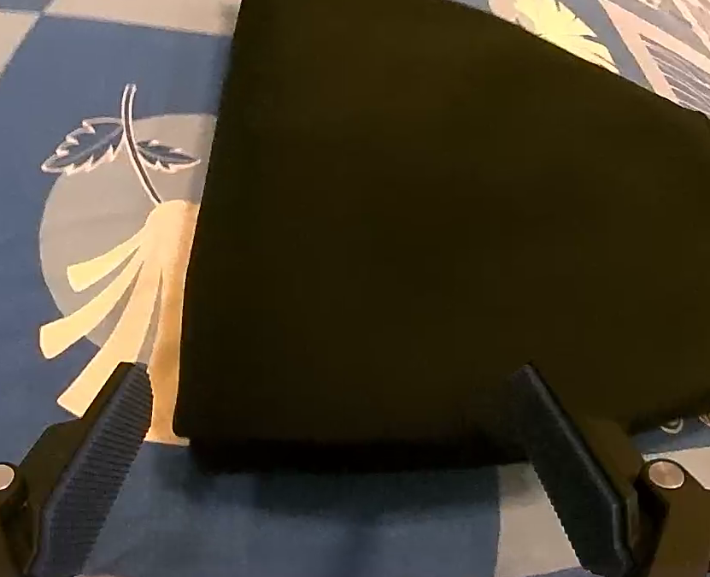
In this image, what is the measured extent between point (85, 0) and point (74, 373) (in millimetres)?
209

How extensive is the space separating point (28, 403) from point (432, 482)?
0.455ft

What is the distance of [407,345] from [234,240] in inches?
2.32

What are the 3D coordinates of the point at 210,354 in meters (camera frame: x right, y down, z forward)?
(-0.038, 0.018, 0.136)

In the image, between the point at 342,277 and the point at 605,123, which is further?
the point at 605,123

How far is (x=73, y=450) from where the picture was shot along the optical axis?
0.077 m

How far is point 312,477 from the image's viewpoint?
0.538 feet

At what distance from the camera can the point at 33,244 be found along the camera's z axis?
6.49 inches

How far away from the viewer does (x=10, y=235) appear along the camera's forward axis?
0.534 feet

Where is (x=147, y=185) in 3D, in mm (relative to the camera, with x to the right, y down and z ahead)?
(-81, -39, 191)

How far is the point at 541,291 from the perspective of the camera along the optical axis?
172 millimetres

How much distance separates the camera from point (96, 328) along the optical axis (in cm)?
16.1

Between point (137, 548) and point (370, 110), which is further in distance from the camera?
point (370, 110)

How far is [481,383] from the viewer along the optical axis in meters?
0.152

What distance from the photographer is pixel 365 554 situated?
0.159m

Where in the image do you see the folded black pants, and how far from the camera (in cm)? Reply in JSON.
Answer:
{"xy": [449, 221], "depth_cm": 17.1}

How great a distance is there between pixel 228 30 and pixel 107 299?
0.163m

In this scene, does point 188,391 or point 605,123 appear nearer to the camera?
point 188,391
